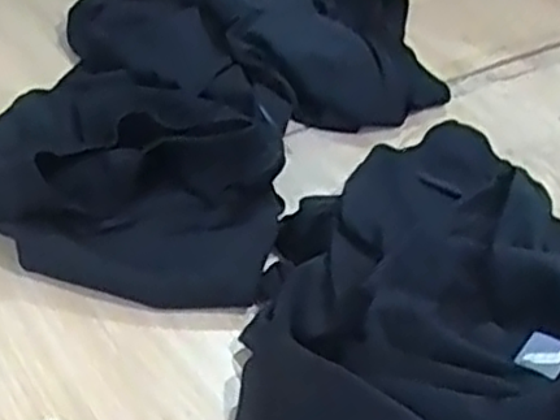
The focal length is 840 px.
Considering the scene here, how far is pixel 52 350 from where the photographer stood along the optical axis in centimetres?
60.8

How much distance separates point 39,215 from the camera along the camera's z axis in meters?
0.66

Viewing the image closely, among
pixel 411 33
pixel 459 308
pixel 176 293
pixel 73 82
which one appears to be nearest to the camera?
pixel 459 308

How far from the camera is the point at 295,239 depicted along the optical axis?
27.53 inches

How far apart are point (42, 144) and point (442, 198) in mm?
332

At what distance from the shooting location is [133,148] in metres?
0.75

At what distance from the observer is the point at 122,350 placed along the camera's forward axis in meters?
0.62

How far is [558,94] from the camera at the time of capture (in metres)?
0.98

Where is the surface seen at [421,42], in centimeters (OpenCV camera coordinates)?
(16.6, -19.8, 101.9)

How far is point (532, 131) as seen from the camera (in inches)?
36.04

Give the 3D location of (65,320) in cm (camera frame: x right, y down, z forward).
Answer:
(-16.5, 8.6, 63.4)

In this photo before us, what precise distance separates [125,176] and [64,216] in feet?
0.24

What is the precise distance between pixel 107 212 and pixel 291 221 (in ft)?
0.52

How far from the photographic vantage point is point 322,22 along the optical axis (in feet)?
3.15

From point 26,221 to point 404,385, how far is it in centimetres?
33.8

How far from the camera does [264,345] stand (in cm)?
60.6

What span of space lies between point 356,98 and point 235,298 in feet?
1.03

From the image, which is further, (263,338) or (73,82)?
(73,82)

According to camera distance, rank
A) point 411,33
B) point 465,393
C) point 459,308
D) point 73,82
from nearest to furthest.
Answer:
point 465,393, point 459,308, point 73,82, point 411,33

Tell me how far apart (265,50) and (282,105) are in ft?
0.23

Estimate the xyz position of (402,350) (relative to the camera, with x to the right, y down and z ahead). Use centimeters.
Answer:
(7.0, 8.1, 49.6)

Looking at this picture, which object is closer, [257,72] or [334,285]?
[334,285]
